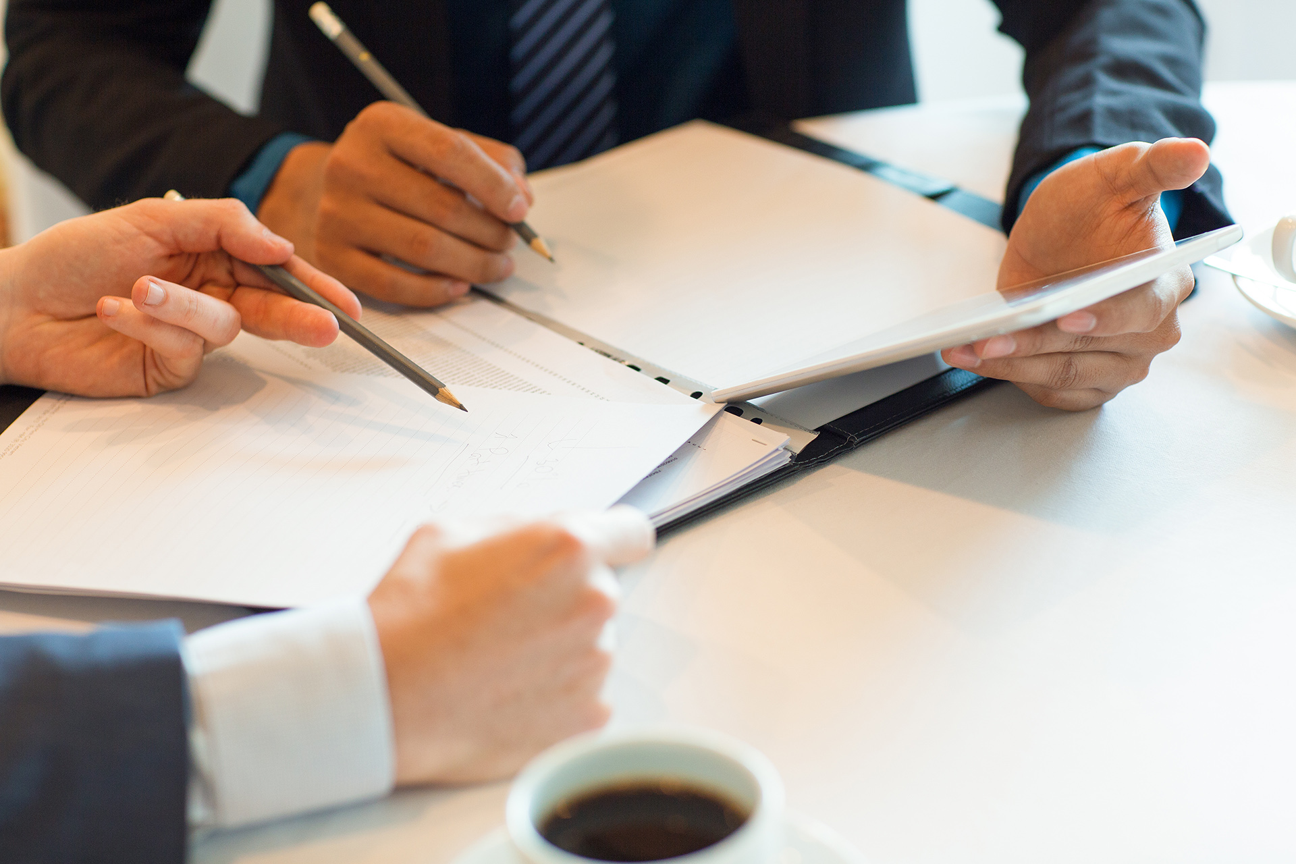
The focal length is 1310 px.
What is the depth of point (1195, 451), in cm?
51.0
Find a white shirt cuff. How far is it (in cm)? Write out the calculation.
Position in the image: (288, 715)
Opposite edges: (208, 824), (366, 604)
Span in pixels = √((366 − 208)² + (824 − 604)²) = 271 px
Physical span ≈ 7.8 cm
Depth = focal length × physical span / span in pixels = 1310 × 7.8 / 271 = 37.7 cm
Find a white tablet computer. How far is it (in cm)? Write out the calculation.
Position in the image: (988, 315)
Opposite edges: (715, 400), (1240, 237)
Span in pixels = √((1240 − 715)² + (400 − 237)²) = 550 px
Physical span ≈ 19.3 cm
Depth = focal length × physical span / span in pixels = 1310 × 19.3 / 550 = 46.0 cm
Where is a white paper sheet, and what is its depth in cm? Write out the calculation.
Position in the image: (739, 254)
Opposite edges: (518, 258), (1000, 258)
Span in pixels = 1000 − 518 = 482 px
Physical span ≈ 24.0 cm
Depth = focal length × physical span / span in pixels = 1310 × 24.0 / 482 = 65.2 cm
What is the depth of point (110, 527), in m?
0.457
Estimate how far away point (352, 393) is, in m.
0.535
